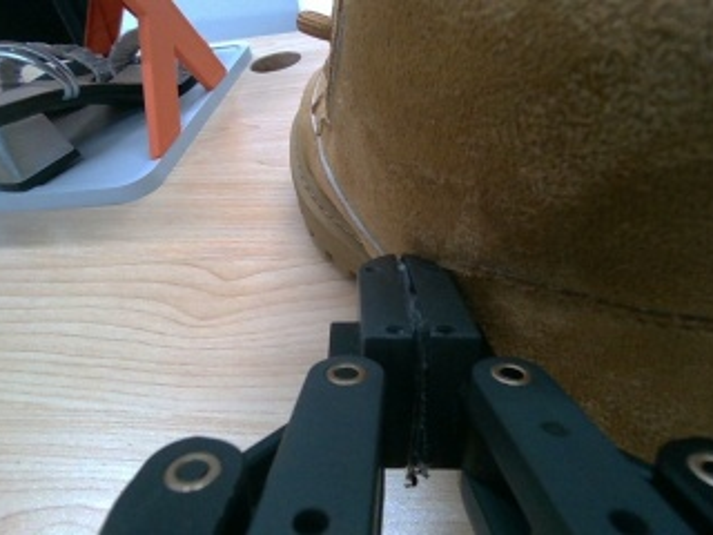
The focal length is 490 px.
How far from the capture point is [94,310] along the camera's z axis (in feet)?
0.781

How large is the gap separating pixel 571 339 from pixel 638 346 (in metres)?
0.011

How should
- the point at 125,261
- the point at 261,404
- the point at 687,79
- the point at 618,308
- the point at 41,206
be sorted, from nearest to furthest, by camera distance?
1. the point at 687,79
2. the point at 618,308
3. the point at 261,404
4. the point at 125,261
5. the point at 41,206

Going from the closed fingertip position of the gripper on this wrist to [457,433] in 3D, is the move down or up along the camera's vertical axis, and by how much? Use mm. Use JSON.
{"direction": "down", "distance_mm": 21}

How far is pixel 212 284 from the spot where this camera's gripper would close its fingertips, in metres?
0.149

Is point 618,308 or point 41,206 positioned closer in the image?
point 618,308

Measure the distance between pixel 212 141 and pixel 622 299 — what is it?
1.073ft

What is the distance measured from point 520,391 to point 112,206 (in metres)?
0.305

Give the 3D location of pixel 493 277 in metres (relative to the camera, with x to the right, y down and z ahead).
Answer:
(0.026, 0.002, 0.092)

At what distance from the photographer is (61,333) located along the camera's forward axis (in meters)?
0.230

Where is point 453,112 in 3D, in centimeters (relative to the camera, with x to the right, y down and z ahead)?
(1.6, -2.6, 8.0)

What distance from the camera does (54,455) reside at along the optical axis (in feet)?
0.596

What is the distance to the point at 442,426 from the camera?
0.264 feet

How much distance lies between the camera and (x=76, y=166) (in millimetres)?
340

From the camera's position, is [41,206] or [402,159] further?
[41,206]

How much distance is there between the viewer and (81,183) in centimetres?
31.6

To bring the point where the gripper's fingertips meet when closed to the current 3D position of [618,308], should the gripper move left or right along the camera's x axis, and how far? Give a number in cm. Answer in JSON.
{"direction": "right", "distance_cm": 3.4}

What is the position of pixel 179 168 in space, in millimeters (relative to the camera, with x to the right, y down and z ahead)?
(-122, -68, 332)

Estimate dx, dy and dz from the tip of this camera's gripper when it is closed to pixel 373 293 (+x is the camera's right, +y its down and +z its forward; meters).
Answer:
(-0.006, -0.001, -0.019)

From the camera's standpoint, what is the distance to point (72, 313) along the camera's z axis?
0.240 m

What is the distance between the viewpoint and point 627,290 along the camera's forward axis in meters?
0.076

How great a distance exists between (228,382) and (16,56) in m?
0.264

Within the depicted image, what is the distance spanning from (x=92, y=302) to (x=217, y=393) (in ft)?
0.325

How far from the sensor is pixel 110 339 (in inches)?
8.74

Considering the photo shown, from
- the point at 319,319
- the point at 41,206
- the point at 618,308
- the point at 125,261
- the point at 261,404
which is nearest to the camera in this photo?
the point at 618,308

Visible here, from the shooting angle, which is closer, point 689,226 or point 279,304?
point 689,226

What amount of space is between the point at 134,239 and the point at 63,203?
0.079 m
